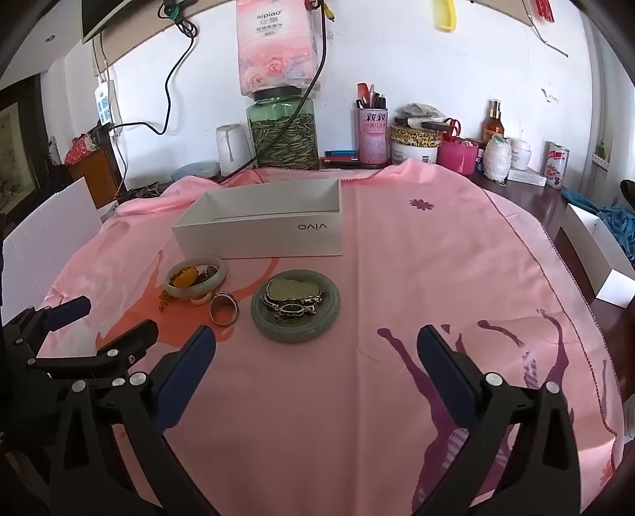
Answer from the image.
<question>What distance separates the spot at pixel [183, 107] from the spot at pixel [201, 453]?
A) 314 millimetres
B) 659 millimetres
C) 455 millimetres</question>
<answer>B</answer>
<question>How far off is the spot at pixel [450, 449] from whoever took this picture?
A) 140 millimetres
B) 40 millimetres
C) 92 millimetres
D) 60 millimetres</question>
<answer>C</answer>
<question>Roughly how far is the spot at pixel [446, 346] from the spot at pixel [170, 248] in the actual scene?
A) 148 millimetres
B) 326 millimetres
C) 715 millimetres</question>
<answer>B</answer>
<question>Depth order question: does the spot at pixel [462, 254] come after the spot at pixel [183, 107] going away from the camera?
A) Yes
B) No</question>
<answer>B</answer>
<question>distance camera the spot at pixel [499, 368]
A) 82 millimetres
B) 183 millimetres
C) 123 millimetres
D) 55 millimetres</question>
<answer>C</answer>
